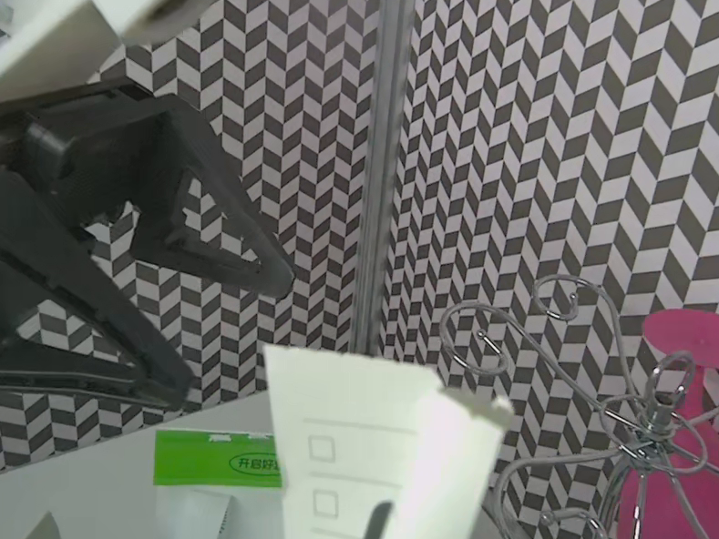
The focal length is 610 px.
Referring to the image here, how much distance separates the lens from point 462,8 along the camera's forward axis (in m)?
0.628

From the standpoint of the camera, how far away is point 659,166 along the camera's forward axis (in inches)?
18.61

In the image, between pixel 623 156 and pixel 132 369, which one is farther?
pixel 623 156

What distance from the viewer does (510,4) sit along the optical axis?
56.9 centimetres

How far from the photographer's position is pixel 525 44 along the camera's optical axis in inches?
22.24

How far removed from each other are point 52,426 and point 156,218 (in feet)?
1.962

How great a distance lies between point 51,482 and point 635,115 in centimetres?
66.9

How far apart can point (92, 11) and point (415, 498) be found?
0.522 ft

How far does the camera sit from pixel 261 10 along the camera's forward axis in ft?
2.158

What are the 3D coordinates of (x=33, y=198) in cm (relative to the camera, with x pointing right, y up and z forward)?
(-9.3, 2.0, 17.6)

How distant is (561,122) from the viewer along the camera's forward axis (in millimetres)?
545

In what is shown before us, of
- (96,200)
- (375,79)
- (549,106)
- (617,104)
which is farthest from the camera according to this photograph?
(375,79)

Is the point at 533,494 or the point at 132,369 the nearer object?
the point at 132,369

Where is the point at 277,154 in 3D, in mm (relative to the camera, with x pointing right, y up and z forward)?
(-99, 137, 751)

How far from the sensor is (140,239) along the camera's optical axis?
25.8cm

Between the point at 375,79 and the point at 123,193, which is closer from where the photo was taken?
the point at 123,193

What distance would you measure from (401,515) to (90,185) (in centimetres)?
18.3

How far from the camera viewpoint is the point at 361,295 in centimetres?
89.3

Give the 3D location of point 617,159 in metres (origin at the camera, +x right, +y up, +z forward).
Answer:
(0.218, 0.088, 0.504)

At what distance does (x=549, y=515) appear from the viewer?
625mm

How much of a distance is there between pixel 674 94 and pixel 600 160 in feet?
0.270

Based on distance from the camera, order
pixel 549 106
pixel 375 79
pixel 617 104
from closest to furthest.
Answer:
pixel 617 104, pixel 549 106, pixel 375 79

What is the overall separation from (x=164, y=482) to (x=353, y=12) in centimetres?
52.1
